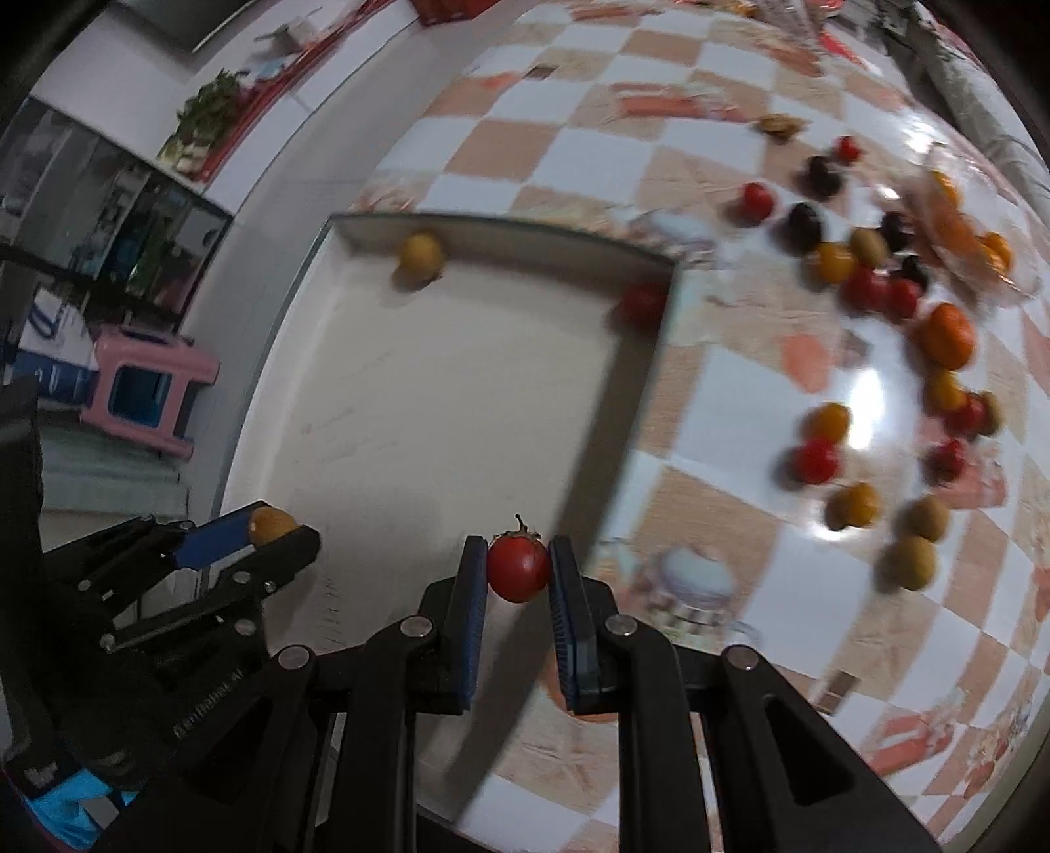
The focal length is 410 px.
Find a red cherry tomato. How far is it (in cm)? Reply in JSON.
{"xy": [519, 561], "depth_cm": 10.8}
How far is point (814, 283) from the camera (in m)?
0.160
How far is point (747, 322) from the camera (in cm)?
17.0
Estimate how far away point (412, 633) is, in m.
0.071
